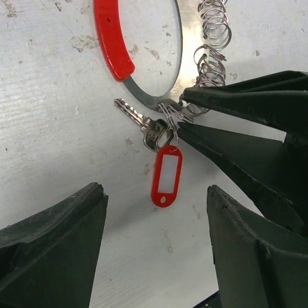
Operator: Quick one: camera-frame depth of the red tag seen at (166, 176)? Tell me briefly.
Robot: The red tag seen at (166, 176) sits about 219 millimetres away.
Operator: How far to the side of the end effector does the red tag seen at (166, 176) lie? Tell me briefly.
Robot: Something like 6 millimetres to the right.
